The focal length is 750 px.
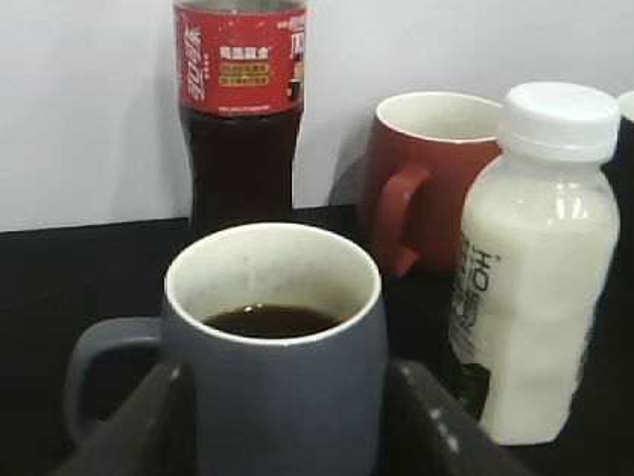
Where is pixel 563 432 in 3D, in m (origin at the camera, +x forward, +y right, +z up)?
(0.318, 0.100, -0.079)

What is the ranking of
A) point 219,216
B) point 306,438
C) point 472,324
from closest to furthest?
point 306,438
point 472,324
point 219,216

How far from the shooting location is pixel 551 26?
0.485 meters

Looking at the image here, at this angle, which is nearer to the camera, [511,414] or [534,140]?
[534,140]

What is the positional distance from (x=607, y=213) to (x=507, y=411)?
8.6cm

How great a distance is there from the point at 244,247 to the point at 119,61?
0.609 feet

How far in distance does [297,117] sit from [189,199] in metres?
0.145

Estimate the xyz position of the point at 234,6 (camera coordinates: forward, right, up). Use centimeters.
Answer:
(31.8, -3.5, 10.0)

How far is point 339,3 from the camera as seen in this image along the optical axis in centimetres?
44.3

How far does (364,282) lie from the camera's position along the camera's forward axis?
277 mm

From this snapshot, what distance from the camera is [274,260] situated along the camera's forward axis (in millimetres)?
301

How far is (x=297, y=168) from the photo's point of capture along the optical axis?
48.4 cm

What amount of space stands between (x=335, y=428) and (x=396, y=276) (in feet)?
0.465

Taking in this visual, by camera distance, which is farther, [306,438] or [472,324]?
[472,324]

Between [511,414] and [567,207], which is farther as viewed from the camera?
[511,414]

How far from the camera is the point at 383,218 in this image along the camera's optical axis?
1.227 feet

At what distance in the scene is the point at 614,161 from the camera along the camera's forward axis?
42.6 centimetres

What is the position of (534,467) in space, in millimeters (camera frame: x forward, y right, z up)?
(301, 84, -89)

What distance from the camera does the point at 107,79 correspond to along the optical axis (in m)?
0.427

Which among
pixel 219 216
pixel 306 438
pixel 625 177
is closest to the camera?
pixel 306 438

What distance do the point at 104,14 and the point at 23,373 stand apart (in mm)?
202

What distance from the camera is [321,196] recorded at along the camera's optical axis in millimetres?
497

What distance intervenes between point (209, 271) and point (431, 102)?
215mm
